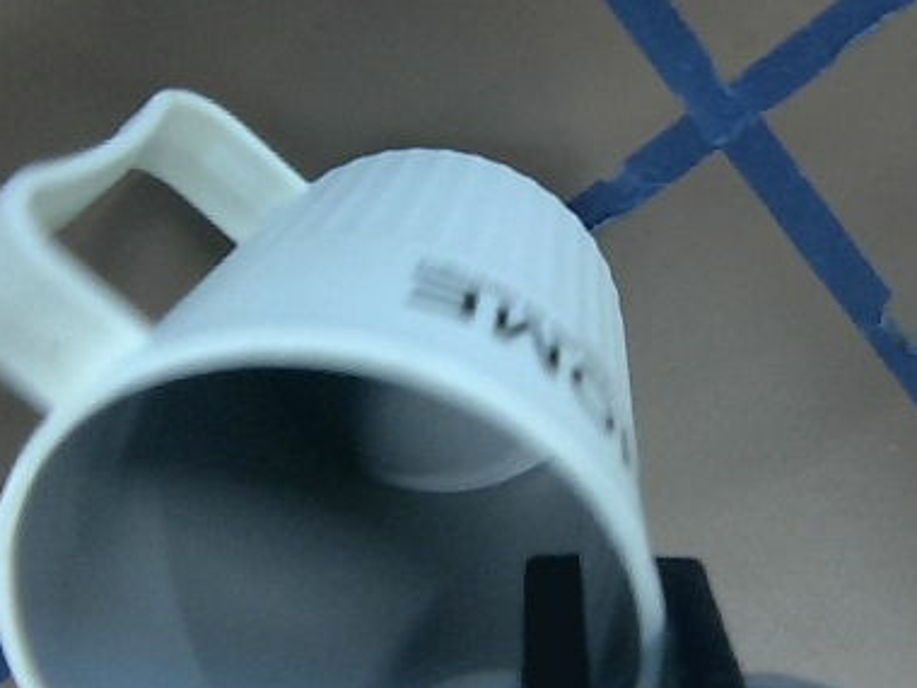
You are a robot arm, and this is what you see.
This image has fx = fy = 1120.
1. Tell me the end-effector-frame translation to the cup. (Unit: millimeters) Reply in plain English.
Relative to the jaws and in their own frame, the cup is 67 millimetres to the left, 5 millimetres up and 34 millimetres forward.
